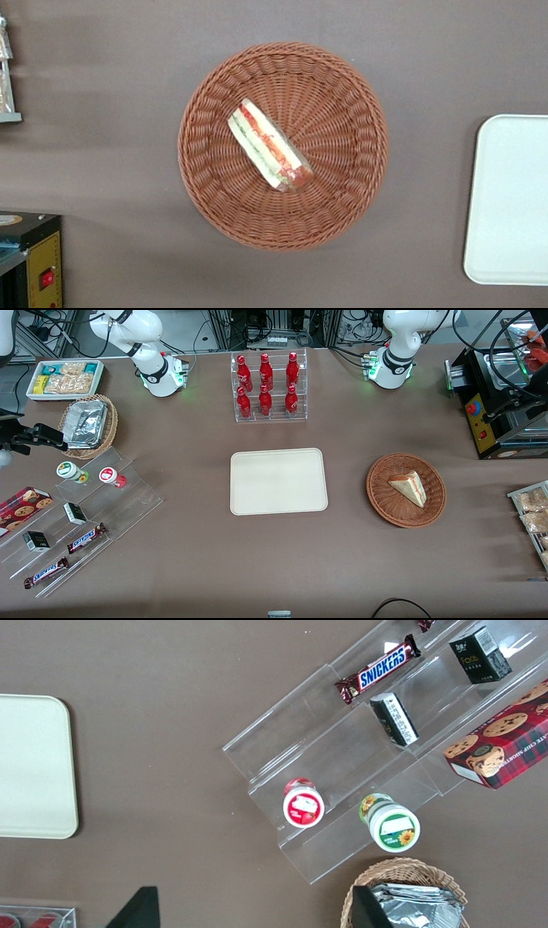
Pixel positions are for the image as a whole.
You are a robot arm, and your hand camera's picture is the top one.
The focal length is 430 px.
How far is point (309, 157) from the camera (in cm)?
64.2
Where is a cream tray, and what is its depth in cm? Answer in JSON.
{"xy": [538, 202], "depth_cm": 65.2}
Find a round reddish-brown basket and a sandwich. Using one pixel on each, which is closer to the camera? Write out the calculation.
Round reddish-brown basket: pixel (340, 130), depth ≈ 63.2 cm
Sandwich: pixel (268, 147), depth ≈ 55.1 cm
Compare the depths: 55.1 < 63.2
Answer: sandwich
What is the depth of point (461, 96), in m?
0.631
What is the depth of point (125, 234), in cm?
68.8
